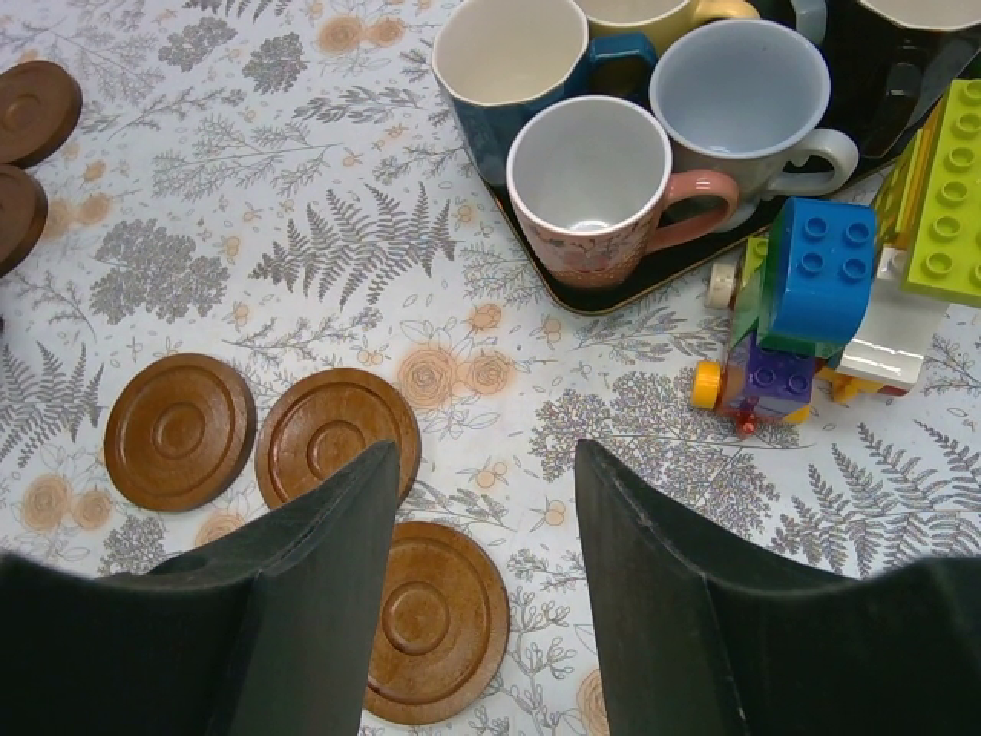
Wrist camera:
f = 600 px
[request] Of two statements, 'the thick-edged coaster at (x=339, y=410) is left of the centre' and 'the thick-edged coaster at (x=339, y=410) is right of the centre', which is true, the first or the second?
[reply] the first
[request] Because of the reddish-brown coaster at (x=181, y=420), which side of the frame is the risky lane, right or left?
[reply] left
